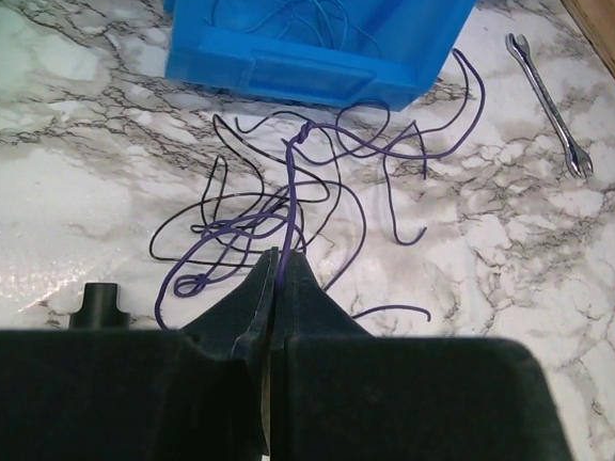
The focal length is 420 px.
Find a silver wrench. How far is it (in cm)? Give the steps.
Pixel: (579, 162)
Edges: (514, 35), (585, 176)
Apparent span = sqrt((585 - 514)^2 + (176 - 35)^2) = 158 px
Physical span ≈ 14.9 cm
Depth = focal length * physical span / apparent span = 420 * 14.9 / 158 = 39.6 cm
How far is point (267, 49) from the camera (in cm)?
21.3
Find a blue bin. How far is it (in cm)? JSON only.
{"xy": [353, 26], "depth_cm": 30.5}
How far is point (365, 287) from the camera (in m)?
0.264
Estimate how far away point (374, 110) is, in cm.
30.4
